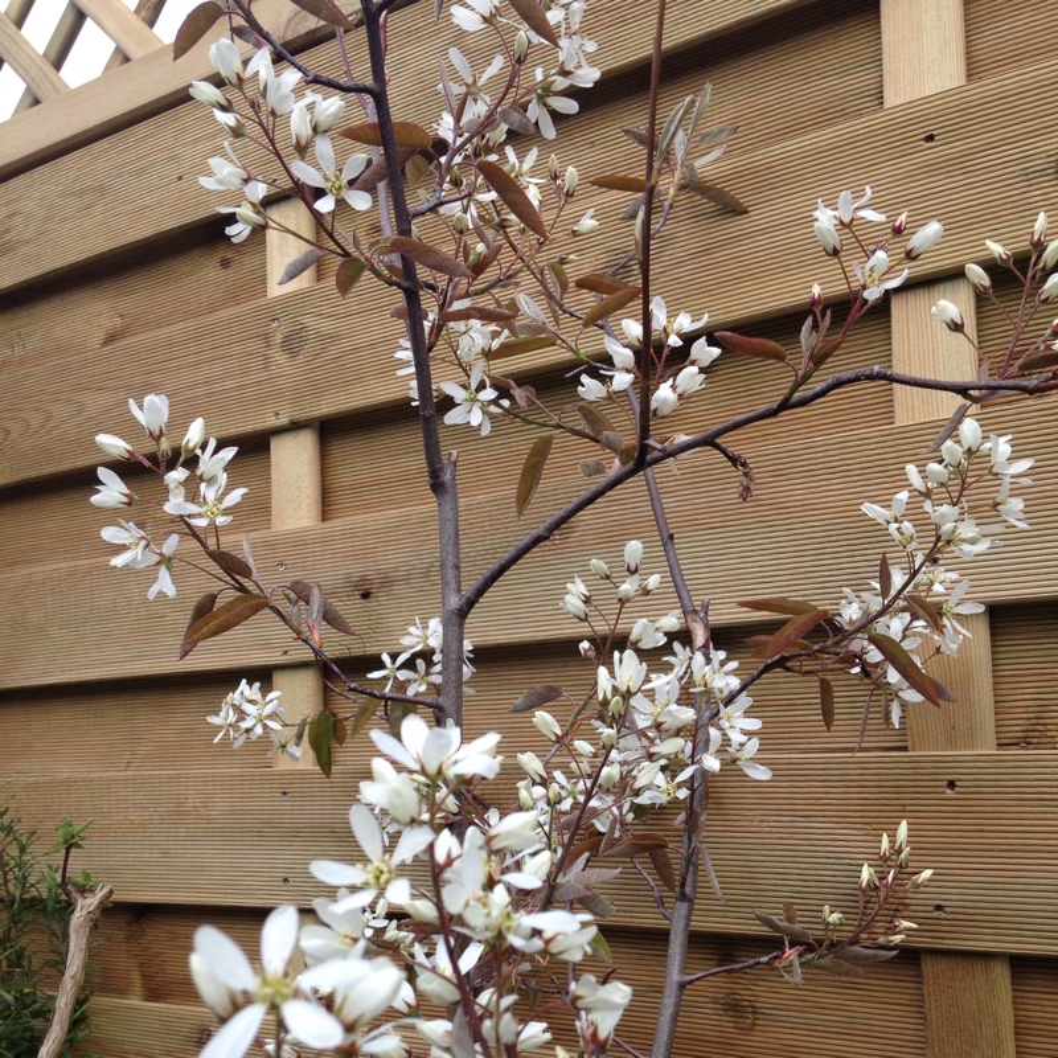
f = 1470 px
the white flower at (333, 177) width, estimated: 45 millimeters
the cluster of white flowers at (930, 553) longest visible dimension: 163 millimeters
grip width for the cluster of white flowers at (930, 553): 84 millimeters
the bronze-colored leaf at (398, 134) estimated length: 46 millimeters
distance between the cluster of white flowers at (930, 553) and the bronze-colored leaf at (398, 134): 347 millimeters
